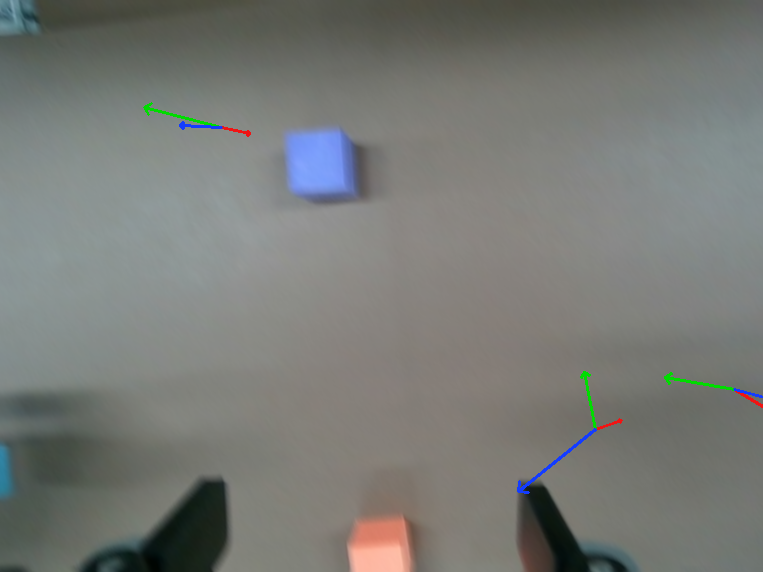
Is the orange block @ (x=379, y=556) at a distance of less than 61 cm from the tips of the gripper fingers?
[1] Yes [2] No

1

